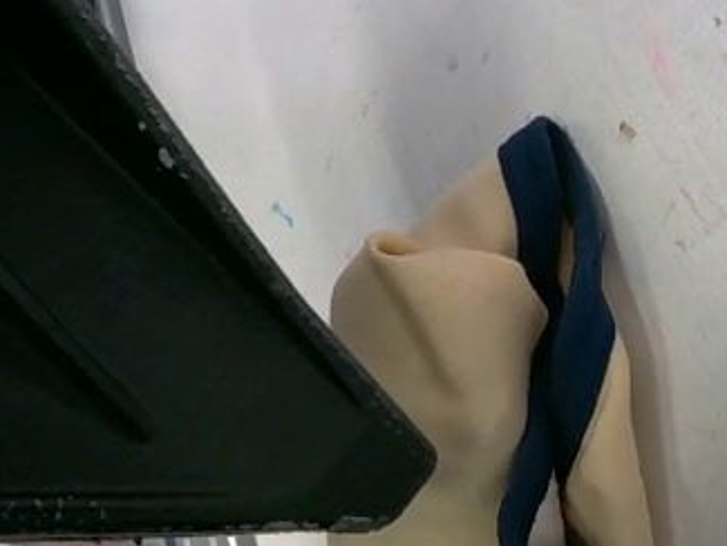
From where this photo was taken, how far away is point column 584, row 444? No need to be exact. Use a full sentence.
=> The distance between the lens and point column 584, row 444 is 11 cm.
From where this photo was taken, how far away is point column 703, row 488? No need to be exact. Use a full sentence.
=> The distance between the lens and point column 703, row 488 is 11 cm.
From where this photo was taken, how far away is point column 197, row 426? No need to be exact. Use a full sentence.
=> The distance between the lens and point column 197, row 426 is 10 cm.
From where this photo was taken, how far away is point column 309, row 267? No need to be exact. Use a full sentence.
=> The distance between the lens and point column 309, row 267 is 22 cm.
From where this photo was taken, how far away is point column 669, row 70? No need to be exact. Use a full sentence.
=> The distance between the lens and point column 669, row 70 is 11 cm.
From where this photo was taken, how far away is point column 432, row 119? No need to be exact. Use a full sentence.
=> The distance between the lens and point column 432, row 119 is 17 cm.
